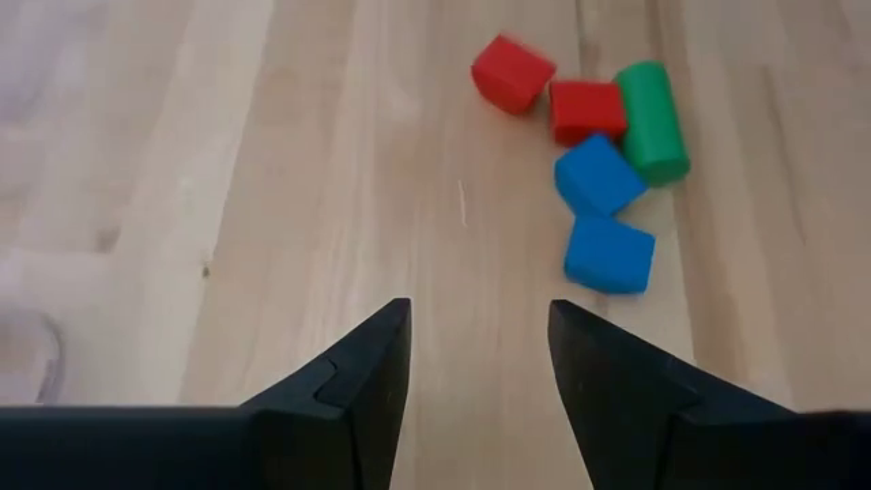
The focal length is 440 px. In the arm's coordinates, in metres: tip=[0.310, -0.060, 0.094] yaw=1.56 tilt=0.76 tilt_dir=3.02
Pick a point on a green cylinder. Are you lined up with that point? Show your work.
Green cylinder: pixel (653, 121)
Spot straight below the gripper: (439, 375)
Error right in the picture ~ 0.106 m
Error up in the picture ~ 0.122 m
Picture right, in the arm's axes = (cos(yaw), sin(yaw)) = (cos(1.56), sin(1.56)) = (0.011, 1.000)
Picture up, in the arm's axes = (-sin(yaw), cos(yaw)) = (-1.000, 0.011)
Move = error right * picture right + error up * picture up = 0.106 * (0.011, 1.000) + 0.122 * (-1.000, 0.011) = (-0.121, 0.107) m
New position = tip + move = (0.310, -0.060) + (-0.121, 0.107) = (0.189, 0.047) m
Length of the move = sqrt((-0.121)**2 + 0.107**2) = 0.162 m
Lined up (within 0.02 m)? 0.162 >= 0.02, so no
